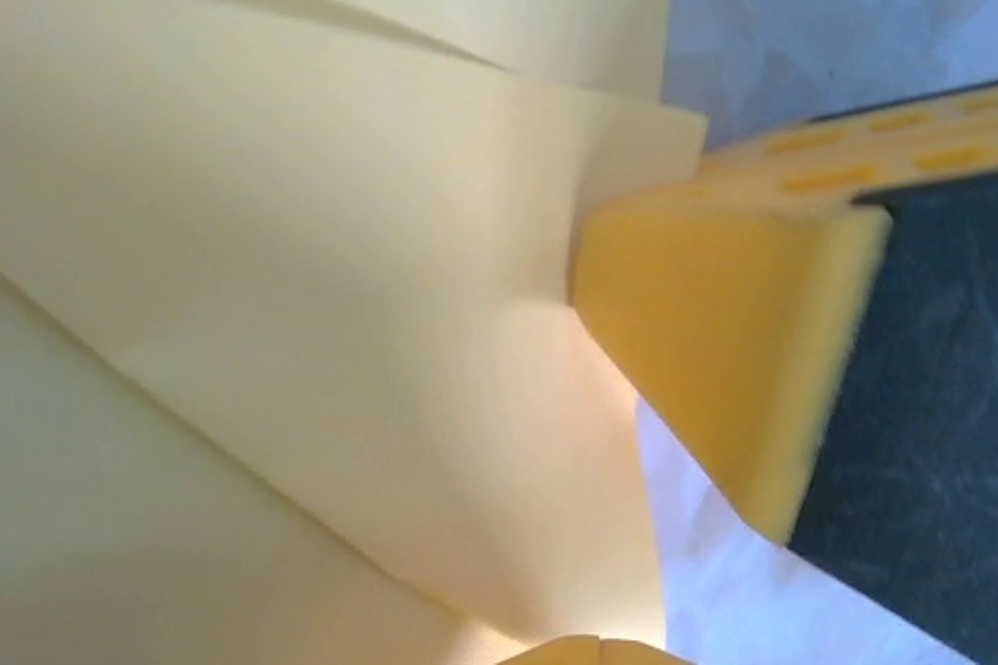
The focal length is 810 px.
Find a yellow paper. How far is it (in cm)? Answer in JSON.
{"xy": [301, 224], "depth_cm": 7.4}
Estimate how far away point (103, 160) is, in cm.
6.1
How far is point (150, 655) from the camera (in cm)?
7.4
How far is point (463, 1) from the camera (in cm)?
8.0
